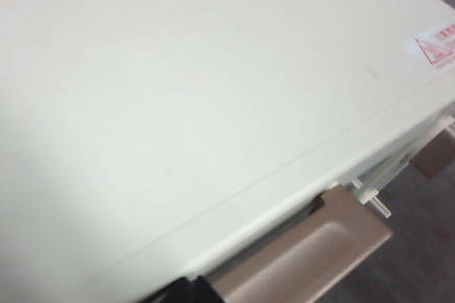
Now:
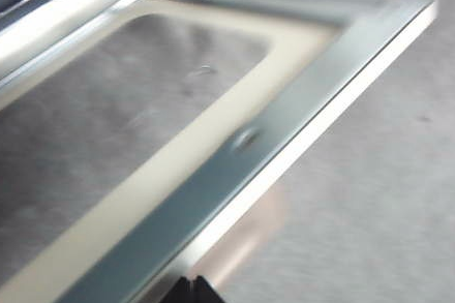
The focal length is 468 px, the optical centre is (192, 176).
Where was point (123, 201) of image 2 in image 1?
out of view
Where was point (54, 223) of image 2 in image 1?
out of view
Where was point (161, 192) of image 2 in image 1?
out of view
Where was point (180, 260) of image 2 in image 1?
moved
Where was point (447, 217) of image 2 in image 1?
out of view
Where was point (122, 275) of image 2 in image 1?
moved
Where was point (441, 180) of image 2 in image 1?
out of view
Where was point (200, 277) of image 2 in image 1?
on the gripper
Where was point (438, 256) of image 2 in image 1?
out of view
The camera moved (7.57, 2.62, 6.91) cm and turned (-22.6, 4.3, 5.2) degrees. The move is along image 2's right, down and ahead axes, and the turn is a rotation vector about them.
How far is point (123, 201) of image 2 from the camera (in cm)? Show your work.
In image 1: out of view, so can't triangulate
Estimated depth ≈ 14.9 cm
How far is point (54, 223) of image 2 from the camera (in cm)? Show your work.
In image 1: out of view, so can't triangulate
Estimated depth ≈ 25.9 cm
